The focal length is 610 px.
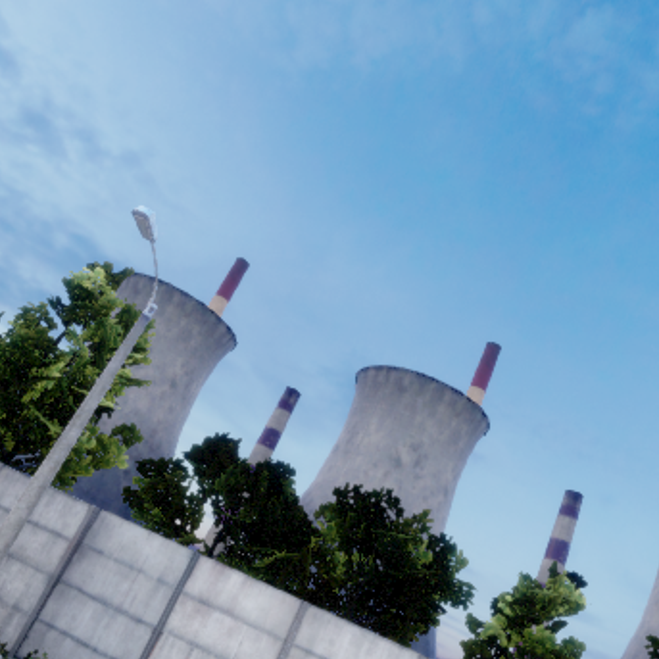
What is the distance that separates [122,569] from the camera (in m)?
14.5

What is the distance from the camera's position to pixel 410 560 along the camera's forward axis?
57.0ft

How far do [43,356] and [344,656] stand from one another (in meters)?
13.5

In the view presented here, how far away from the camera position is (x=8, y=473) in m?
15.9

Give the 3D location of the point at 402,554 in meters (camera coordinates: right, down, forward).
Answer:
(2.32, 7.16, 18.55)

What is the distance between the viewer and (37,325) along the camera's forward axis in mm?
19842

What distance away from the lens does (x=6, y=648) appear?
13892 millimetres

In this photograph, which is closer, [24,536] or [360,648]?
[360,648]

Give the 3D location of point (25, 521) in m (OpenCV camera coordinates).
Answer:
(-7.03, 4.58, 14.26)

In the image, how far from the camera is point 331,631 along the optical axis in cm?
1327

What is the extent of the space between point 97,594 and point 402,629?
9587 millimetres

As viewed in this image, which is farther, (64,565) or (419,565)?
(419,565)

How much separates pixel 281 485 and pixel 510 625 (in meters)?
8.00

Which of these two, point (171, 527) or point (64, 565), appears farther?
point (171, 527)

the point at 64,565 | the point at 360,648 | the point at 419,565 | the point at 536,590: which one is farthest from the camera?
the point at 419,565

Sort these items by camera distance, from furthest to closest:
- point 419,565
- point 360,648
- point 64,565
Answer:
1. point 419,565
2. point 64,565
3. point 360,648

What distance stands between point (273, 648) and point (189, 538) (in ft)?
16.2

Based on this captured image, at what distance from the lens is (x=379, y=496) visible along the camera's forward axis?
18825mm

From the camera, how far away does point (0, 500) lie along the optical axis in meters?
15.6

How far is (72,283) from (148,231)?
6.49m

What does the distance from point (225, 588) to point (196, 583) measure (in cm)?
72

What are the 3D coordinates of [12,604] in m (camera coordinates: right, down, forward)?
(-7.49, 6.62, 14.34)

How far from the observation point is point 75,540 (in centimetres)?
1477
